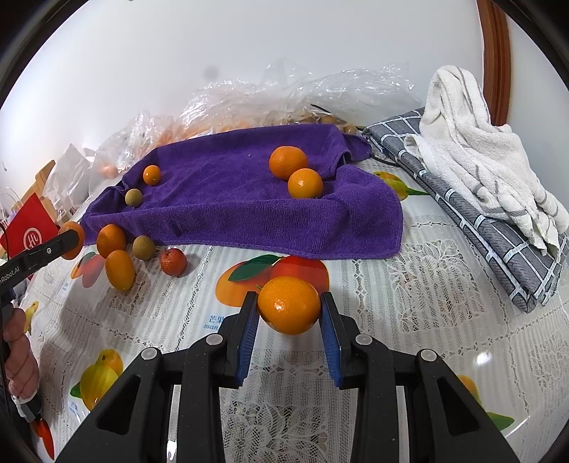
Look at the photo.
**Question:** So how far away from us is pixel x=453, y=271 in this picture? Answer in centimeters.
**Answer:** 13.9 cm

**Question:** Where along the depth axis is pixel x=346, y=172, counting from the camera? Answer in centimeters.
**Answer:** 18.2 cm

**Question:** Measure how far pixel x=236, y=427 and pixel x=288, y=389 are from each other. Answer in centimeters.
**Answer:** 3.9 cm

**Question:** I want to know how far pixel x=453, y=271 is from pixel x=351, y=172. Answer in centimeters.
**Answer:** 12.1 cm

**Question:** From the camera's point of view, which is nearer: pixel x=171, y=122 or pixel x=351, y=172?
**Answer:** pixel x=351, y=172

